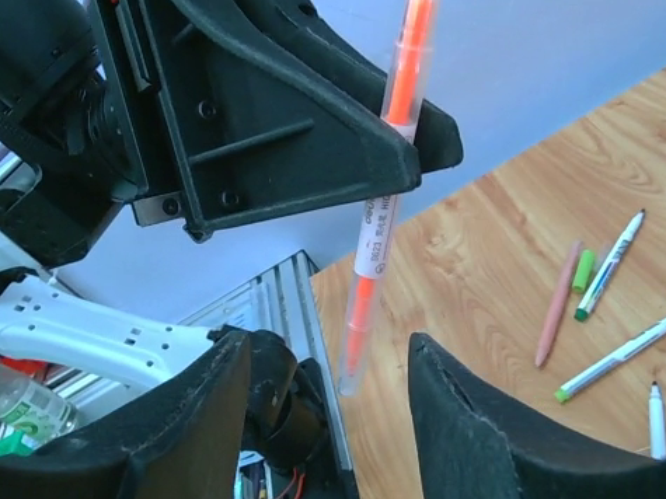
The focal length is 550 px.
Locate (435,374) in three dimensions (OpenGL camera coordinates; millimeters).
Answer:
(21, -25, -110)

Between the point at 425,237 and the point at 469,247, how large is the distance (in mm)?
66

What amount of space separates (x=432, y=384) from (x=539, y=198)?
541 millimetres

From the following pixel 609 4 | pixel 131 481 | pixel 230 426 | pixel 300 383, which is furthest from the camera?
pixel 609 4

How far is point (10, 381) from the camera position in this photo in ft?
2.307

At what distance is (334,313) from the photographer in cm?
64.6

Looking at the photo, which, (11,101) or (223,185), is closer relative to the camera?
(223,185)

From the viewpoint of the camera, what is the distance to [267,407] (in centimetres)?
42.3

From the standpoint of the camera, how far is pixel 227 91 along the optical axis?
0.568 feet

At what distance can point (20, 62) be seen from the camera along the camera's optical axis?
22.4cm

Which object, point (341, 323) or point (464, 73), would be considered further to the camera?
point (464, 73)

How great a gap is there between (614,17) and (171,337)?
62.7 centimetres

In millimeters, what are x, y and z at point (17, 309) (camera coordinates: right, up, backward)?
(-271, -51, -462)

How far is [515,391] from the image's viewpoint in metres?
0.453

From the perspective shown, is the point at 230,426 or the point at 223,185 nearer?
the point at 230,426

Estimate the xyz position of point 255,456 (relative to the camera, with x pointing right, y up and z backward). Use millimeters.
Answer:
(-79, -212, -551)

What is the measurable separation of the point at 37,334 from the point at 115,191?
0.251 meters

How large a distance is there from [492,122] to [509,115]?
23 mm

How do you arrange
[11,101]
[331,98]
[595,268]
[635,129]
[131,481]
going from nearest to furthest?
[131,481] < [331,98] < [11,101] < [595,268] < [635,129]

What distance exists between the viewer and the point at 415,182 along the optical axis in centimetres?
13.5

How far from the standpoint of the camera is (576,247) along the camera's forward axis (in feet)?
1.698

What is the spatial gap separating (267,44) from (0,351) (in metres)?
0.440

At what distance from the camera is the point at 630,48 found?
687mm
